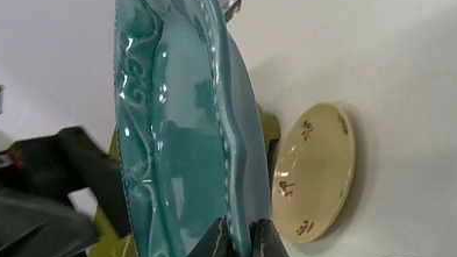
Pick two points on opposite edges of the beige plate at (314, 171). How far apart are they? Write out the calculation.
Real size ≈ 14.9 cm
Opposite edges: (296, 242), (331, 104)
Apparent size = √((331 - 296)² + (242 - 104)²) = 142 px
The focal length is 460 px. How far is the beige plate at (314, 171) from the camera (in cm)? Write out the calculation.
Distance from the camera = focal length × real size / apparent size = 460 × 14.9 / 142 = 48.3 cm
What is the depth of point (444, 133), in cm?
34.5
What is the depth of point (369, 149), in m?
0.425
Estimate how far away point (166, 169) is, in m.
0.242
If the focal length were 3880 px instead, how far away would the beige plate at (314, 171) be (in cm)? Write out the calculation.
Distance from the camera = focal length × real size / apparent size = 3880 × 14.9 / 142 = 407.1 cm
